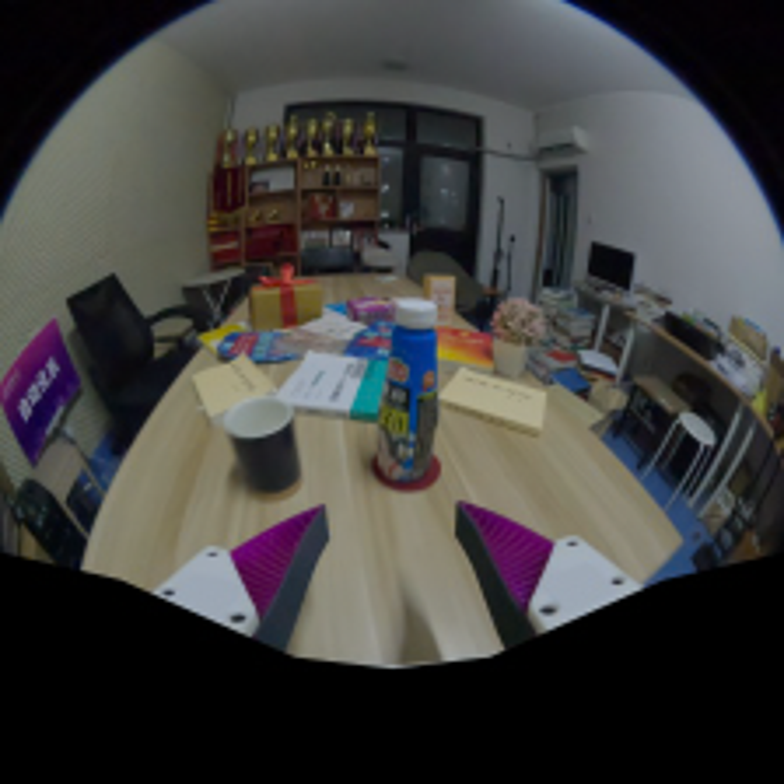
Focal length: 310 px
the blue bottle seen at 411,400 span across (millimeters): 52
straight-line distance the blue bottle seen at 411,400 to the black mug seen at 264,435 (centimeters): 16
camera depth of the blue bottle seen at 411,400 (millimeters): 324
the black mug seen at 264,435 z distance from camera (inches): 11
